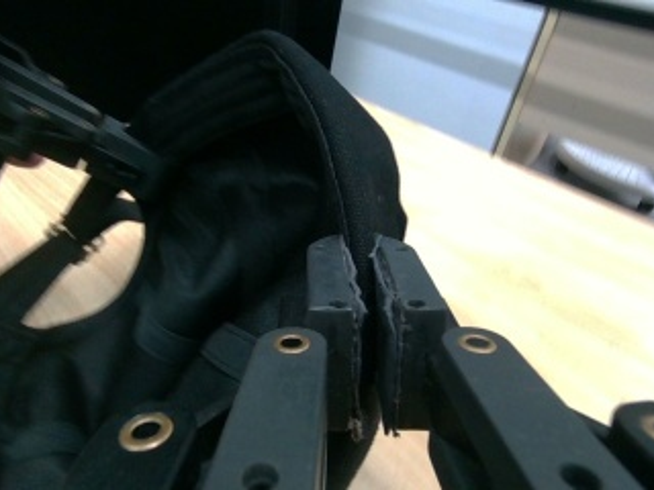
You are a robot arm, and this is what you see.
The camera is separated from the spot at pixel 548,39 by 1238 mm.
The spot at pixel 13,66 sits 189 mm from the camera.
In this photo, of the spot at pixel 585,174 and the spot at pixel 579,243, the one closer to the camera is the spot at pixel 579,243.
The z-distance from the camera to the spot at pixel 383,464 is 216 mm.
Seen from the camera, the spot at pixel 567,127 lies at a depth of 1339 mm.
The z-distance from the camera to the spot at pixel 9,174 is 369 mm.
